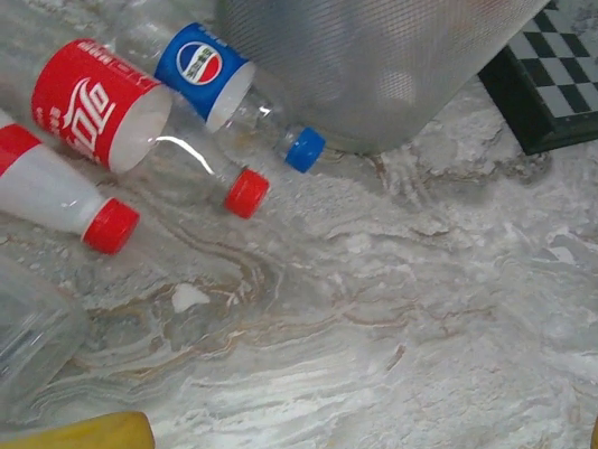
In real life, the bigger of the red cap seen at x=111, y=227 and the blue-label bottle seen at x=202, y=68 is the blue-label bottle.
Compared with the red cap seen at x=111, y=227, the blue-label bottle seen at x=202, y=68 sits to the right in the photo.
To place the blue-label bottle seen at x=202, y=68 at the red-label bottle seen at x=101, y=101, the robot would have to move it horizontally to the left in the image.
